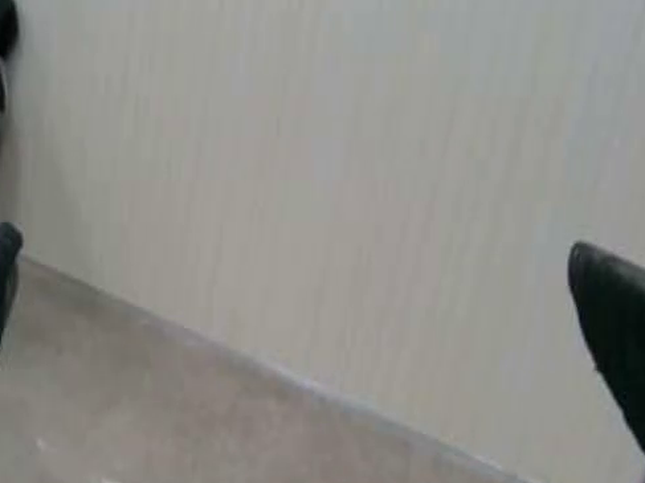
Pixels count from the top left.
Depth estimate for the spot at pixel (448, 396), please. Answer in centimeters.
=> 107.6 centimeters.
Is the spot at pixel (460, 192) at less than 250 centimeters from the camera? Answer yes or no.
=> Yes.
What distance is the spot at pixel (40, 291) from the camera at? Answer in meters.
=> 1.097 meters.
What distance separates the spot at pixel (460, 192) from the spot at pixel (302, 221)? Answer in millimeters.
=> 252 millimeters.
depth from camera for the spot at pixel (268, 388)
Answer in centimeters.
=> 106.9 centimeters.
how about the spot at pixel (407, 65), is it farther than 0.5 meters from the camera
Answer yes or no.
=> Yes.
